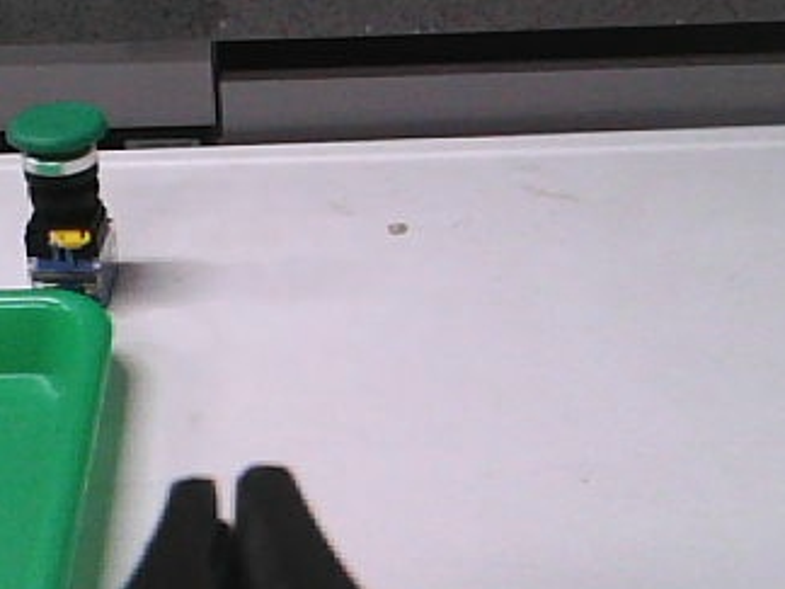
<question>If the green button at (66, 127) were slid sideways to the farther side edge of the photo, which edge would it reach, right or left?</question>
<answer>right</answer>
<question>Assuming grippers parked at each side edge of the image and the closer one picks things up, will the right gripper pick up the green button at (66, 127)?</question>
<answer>no</answer>
